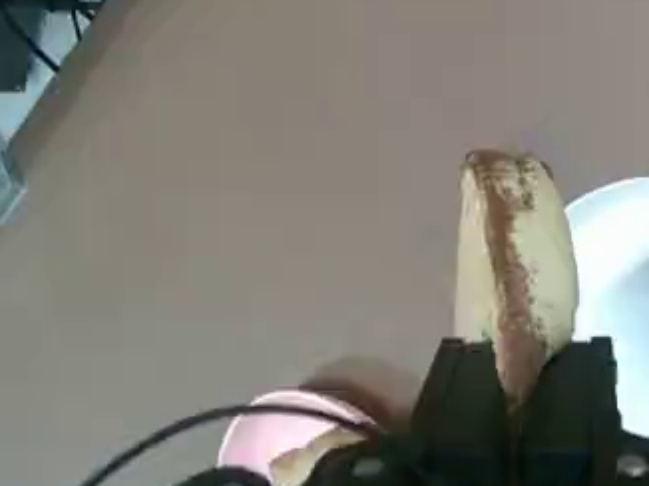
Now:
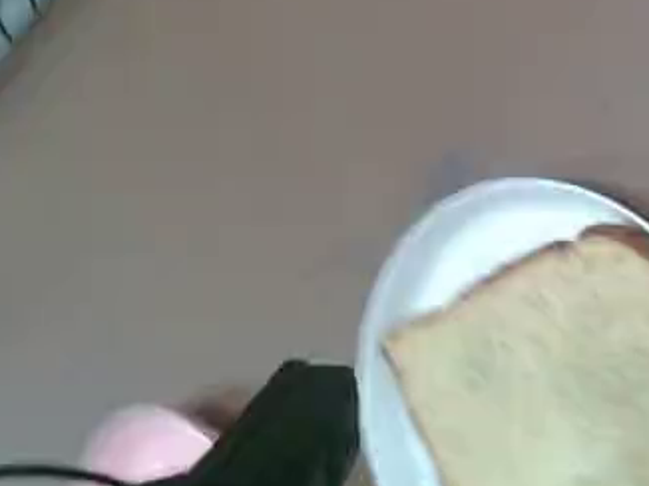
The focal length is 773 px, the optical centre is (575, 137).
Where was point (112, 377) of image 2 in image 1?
[220, 369]
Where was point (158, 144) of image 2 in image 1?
[236, 155]
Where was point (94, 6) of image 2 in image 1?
[149, 34]
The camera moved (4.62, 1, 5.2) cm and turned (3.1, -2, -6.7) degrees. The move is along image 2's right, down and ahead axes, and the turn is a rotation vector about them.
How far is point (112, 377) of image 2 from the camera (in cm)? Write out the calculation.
Match in image 1: (220, 369)
Lens distortion: small
With the camera's turn undone = (220, 369) rotated by (-3.1, 2, 6.7) degrees = (220, 369)
Disparity in x = 220 − 112 = 108 px
Pixels from centre = 220 − 575 = -355 px
Depth = (focal length × move right − pixels from centre × move ahead) / disparity = (773 × 4.62 − (-355) × 5.2) / 108 = (3571.26 − (-1846)) / 108 = 5417.26 / 108 = 50.2 cm
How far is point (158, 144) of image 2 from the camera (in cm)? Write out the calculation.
Match in image 1: (236, 155)
Lens distortion: small
With the camera's turn undone = (236, 155) rotated by (-3.1, 2, 6.7) degrees = (265, 159)
Disparity in x = 265 − 158 = 107 px
Pixels from centre = 265 − 575 = -310 px
Depth = (focal length × move right − pixels from centre × move ahead) / disparity = (773 × 4.62 − (-310) × 5.2) / 107 = (3571.26 − (-1612)) / 107 = 5183.26 / 107 = 48.4 cm
